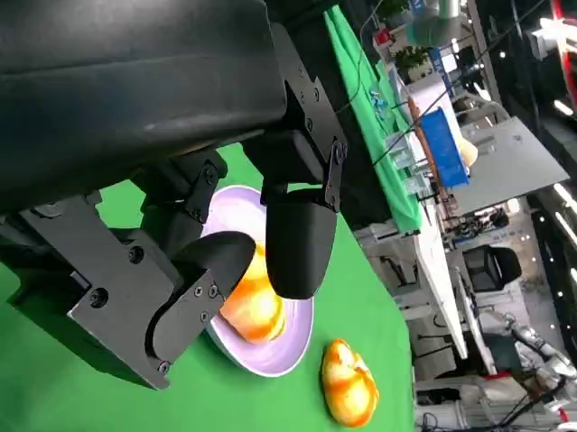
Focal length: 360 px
Prompt: What distance is the spot at (484, 289) from the camera at, in mm?
Response: 3164 millimetres

Prompt: How far is it from the spot at (276, 351) over to the spot at (195, 408), in mm?
Response: 118 millimetres

Prompt: At what distance from the camera does the spot at (27, 394) appear, in mm?
Response: 181 millimetres

Prompt: Checking: how far is the spot at (4, 283) from my camera right now, in mm?
Response: 189 millimetres

Prompt: Looking at this photo, would you say the spot at (200, 401) is nearer to the camera than the spot at (276, 351)? Yes or no?
Response: yes

Prompt: Which is nearer to the camera, would you say: the spot at (195, 408) or the spot at (383, 164)?
Response: the spot at (195, 408)

